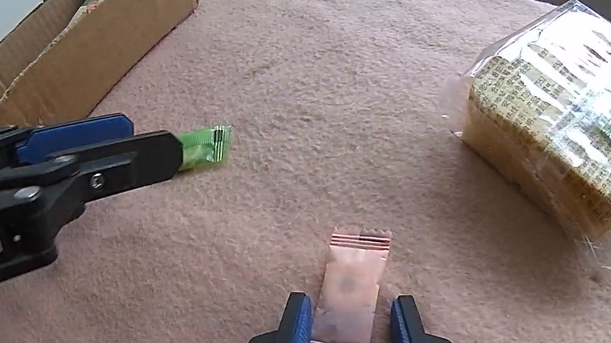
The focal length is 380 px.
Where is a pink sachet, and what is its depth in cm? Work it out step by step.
Location: (349, 301)
Endpoints: (320, 292), (376, 303)
Span in the image = √((376 − 320)² + (303 − 292)²) = 57 px
True span ≈ 1.9 cm
Distance = focal length × true span / span in the image = 380 × 1.9 / 57 = 12.7 cm
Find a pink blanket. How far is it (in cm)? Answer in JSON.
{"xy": [346, 99], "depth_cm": 18.1}
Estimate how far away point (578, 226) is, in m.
0.120
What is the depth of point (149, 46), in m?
0.235
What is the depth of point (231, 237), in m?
0.145
